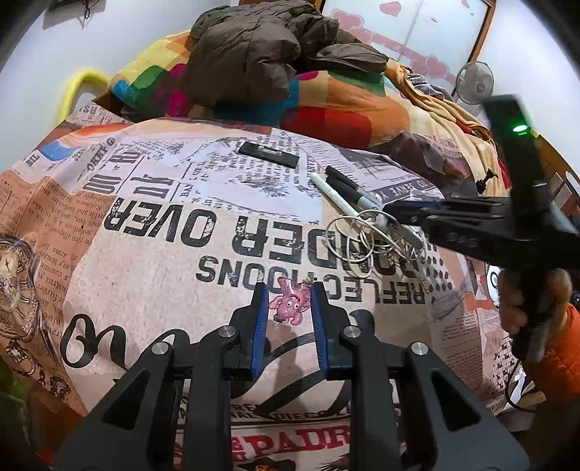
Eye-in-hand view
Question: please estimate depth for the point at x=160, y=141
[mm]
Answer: 252 mm

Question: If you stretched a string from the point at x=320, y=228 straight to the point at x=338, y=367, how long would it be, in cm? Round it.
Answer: 16 cm

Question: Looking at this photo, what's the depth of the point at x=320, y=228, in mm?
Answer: 211 mm

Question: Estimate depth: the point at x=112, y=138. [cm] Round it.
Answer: 24 cm

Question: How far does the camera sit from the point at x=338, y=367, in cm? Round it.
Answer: 6 cm

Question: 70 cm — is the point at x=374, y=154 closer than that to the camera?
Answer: Yes

